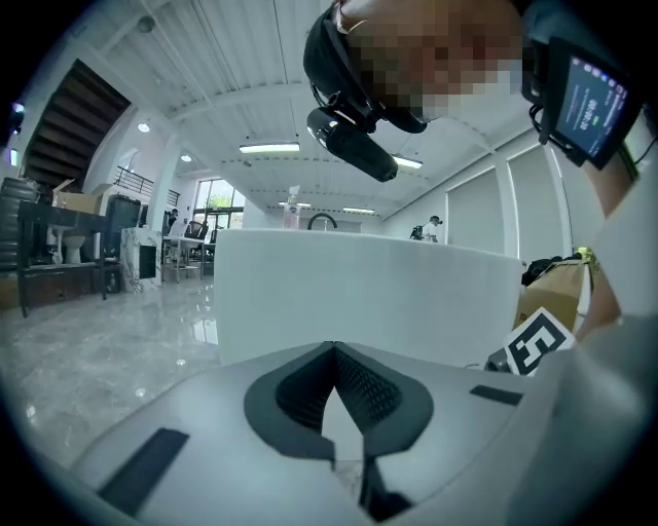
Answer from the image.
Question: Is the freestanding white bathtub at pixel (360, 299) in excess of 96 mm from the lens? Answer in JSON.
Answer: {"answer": true}

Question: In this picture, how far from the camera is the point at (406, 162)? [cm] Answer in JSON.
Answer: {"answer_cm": 250.3}

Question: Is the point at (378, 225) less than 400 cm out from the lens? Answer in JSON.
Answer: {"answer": false}

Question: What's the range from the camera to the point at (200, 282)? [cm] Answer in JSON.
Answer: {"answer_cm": 241.4}

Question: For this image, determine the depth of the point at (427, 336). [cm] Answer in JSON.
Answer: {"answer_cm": 23.2}

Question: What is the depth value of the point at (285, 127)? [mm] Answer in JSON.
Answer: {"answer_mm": 2205}

